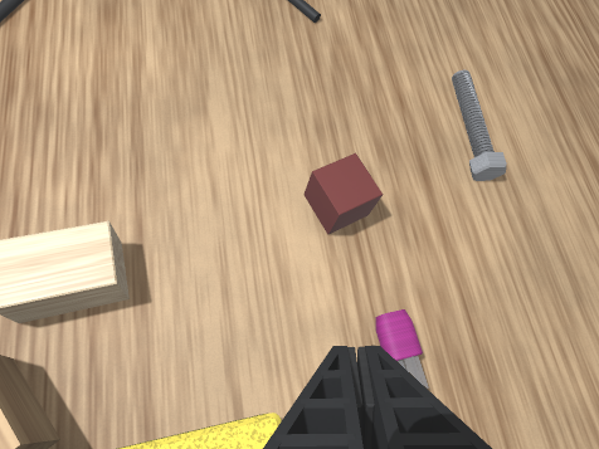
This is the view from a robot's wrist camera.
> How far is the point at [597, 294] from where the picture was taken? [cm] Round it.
~25 centimeters
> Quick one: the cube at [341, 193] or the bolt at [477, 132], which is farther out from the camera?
the bolt
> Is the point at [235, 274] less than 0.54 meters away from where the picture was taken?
yes
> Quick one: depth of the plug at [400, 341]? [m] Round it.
~0.21 meters
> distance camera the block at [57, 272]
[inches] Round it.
~7 inches
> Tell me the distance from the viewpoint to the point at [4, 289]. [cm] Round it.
~18 centimeters
